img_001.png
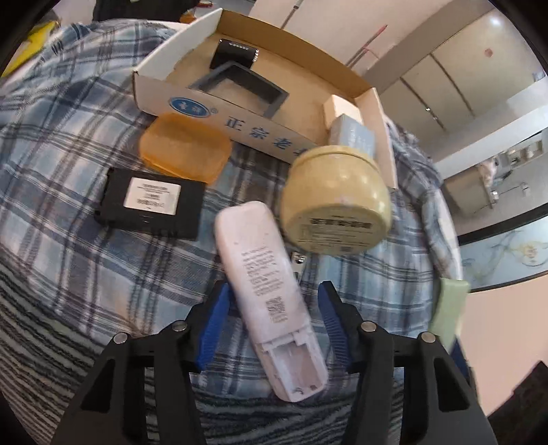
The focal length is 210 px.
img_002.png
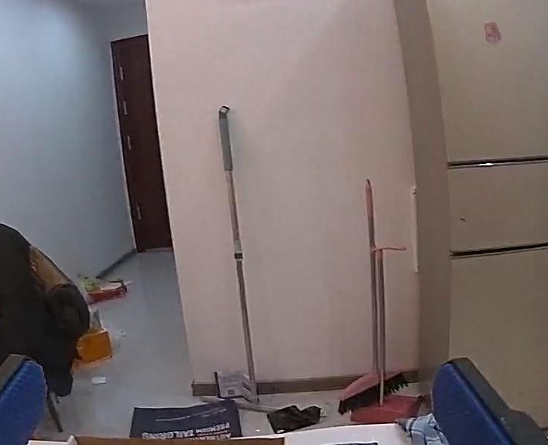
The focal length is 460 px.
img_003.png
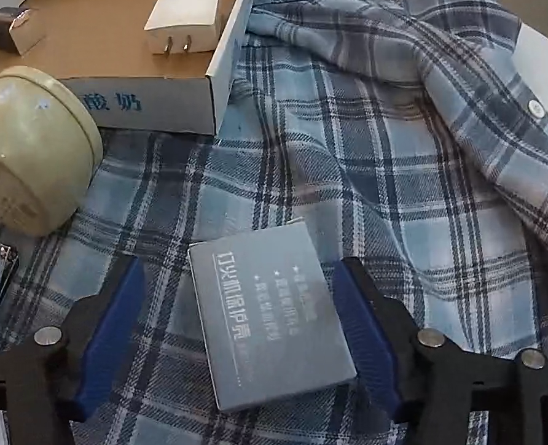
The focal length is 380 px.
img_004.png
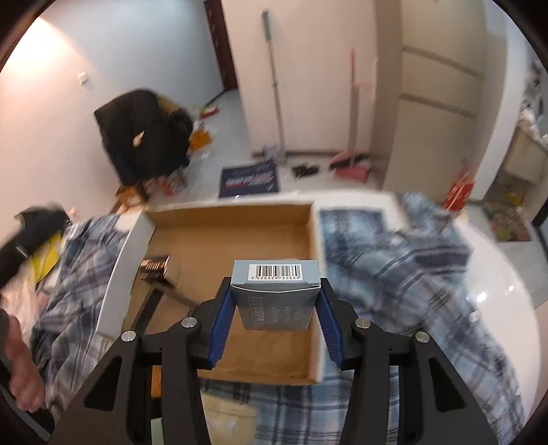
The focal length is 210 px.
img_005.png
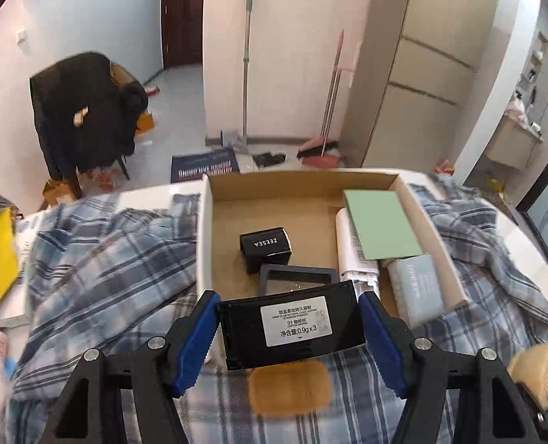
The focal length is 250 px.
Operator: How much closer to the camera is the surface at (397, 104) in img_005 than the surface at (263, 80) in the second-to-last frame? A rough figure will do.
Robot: 164mm
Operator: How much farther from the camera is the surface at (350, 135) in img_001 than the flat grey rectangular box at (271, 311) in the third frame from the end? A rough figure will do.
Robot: 46mm
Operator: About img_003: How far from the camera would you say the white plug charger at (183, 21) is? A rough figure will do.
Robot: roughly 199mm
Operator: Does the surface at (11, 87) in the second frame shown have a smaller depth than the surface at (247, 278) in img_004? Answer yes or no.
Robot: no
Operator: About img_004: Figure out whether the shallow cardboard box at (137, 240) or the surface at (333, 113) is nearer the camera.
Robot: the shallow cardboard box at (137, 240)
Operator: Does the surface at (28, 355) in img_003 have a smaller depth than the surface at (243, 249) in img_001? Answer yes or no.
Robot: yes
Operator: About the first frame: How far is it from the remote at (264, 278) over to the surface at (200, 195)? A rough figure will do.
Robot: roughly 60mm
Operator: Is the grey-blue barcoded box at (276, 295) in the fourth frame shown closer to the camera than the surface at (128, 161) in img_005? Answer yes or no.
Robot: yes
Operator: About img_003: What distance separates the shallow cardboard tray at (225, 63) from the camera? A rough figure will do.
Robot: roughly 168mm
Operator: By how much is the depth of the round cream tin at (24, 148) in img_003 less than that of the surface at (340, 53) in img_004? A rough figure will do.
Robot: 802mm
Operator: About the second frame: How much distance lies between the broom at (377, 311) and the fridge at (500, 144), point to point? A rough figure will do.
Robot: roughly 687mm
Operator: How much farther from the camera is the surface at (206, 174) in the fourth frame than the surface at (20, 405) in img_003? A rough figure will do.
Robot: 1596mm
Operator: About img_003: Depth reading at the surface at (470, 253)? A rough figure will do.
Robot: roughly 158mm
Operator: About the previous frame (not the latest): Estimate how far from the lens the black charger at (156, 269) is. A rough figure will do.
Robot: roughly 209mm
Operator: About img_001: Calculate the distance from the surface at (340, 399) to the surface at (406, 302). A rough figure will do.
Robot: roughly 131mm
